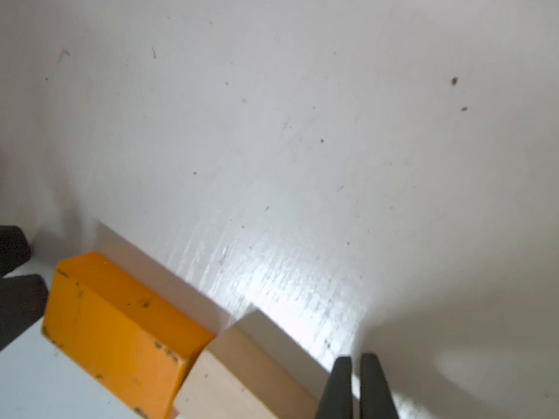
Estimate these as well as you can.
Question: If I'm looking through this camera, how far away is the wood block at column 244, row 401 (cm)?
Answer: 10.8 cm.

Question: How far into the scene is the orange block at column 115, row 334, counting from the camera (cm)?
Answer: 12.5 cm.

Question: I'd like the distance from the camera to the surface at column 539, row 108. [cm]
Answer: 7.3 cm.

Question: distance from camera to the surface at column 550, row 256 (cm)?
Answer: 7.7 cm.

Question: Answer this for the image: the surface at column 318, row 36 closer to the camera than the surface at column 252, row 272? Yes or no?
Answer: Yes.

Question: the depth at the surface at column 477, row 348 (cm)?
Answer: 9.0 cm.

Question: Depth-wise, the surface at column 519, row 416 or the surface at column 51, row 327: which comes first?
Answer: The surface at column 519, row 416.

